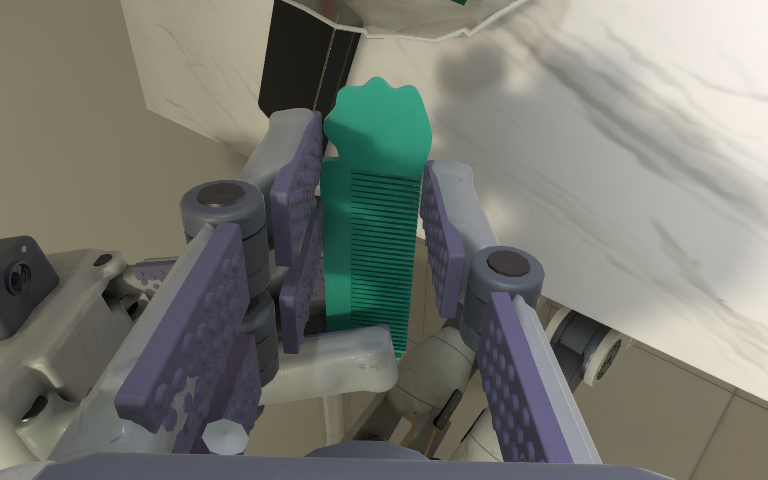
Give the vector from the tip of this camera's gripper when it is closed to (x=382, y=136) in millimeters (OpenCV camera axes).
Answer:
(3, -22, 4)

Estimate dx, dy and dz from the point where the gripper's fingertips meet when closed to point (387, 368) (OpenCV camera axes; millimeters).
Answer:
(4, 46, 23)

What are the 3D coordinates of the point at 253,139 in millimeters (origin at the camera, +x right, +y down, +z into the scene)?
(-129, -99, 492)

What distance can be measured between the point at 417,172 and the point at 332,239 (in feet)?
0.113

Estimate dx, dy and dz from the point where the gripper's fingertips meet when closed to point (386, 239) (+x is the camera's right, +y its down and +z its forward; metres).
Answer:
(0.004, 0.006, 0.024)

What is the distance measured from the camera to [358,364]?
153 mm

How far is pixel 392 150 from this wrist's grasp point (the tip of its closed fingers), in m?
0.021

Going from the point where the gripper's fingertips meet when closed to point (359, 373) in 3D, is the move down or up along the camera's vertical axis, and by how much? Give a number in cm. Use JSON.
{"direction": "down", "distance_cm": 4.8}

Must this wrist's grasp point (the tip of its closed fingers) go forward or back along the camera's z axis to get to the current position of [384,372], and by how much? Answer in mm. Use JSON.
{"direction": "forward", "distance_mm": 23}

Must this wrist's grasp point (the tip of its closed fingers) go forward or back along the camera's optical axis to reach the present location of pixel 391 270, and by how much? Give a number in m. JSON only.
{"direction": "forward", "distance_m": 0.031}

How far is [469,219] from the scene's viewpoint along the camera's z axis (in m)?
0.114

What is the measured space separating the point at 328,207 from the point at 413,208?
1.01 inches

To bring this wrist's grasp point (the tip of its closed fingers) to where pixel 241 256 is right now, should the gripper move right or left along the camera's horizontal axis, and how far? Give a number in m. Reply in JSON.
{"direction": "left", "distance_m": 0.022}

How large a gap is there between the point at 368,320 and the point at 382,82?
84mm

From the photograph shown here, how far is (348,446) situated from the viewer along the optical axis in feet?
0.086

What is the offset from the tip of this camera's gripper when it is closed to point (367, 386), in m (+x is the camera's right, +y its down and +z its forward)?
(-0.002, 0.053, 0.026)

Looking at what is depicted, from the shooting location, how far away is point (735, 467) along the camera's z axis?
1057mm

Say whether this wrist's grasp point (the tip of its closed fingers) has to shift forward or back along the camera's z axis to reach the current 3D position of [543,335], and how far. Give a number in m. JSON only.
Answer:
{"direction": "back", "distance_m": 0.042}

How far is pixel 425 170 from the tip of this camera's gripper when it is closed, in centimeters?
2.2

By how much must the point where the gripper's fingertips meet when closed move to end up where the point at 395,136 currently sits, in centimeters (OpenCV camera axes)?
(0.6, -2.2, 0.4)
